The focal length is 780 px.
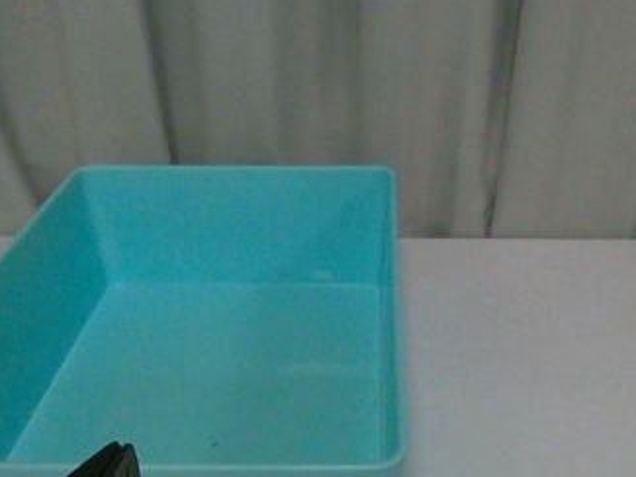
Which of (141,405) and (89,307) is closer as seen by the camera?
(141,405)

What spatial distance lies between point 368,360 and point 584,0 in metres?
0.301

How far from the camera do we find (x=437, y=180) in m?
0.635

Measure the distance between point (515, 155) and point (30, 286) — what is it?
1.217 feet

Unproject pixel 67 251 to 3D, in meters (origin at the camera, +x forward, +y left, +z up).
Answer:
(0.562, 0.175, -0.010)

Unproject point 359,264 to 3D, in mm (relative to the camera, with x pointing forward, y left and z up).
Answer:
(601, -32, -21)

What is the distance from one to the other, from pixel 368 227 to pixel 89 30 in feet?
0.811

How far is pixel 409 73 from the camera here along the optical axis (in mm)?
595

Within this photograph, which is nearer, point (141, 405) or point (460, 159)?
point (141, 405)

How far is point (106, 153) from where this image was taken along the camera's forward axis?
24.69 inches

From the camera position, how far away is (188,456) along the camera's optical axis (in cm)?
45.5

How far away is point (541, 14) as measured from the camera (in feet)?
1.848

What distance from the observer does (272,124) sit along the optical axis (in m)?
0.617

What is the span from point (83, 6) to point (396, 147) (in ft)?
0.824

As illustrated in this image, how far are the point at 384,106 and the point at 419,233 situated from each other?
11.7 centimetres

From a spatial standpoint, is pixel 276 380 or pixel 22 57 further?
pixel 22 57

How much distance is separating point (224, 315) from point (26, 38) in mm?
252

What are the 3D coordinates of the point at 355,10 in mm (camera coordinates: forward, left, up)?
(589, -28, 168)

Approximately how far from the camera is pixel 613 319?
0.594 metres

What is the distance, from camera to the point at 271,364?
531 mm

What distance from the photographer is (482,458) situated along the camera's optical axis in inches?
17.94
